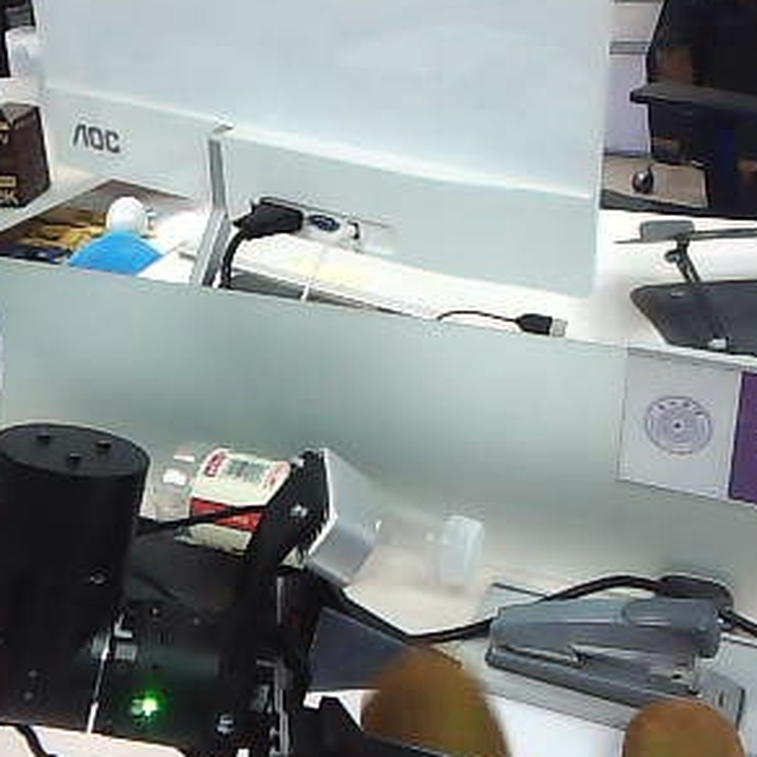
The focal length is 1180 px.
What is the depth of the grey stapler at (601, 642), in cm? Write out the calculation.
Real span ≈ 11.1 cm
Edge pixels: (493, 626), (706, 659)
Apparent span = sqrt((706 - 493)^2 + (659 - 626)^2) = 216 px
Distance from the camera = focal length * real span / apparent span = 1180 * 11.1 / 216 = 60.6 cm
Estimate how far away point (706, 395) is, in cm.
63.1
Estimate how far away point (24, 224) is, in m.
1.166
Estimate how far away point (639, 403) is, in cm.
65.1
